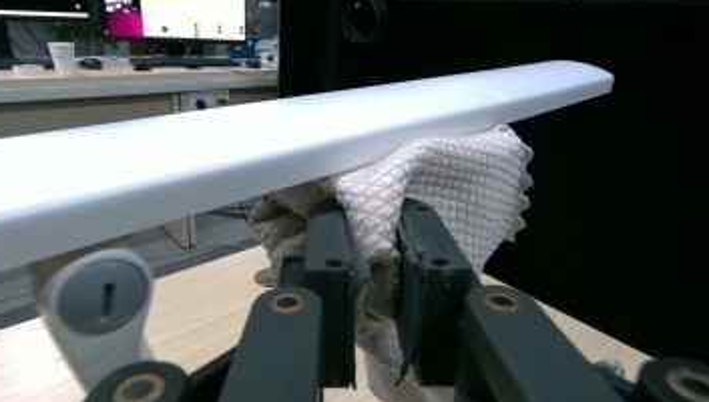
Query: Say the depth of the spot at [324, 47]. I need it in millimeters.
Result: 1560mm
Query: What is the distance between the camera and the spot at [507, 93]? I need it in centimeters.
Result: 15.9cm
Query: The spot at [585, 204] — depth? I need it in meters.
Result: 1.137m
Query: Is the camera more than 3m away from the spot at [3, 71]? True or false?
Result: false
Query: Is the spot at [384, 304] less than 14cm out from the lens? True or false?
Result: true
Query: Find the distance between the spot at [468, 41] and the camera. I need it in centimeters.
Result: 126.2cm
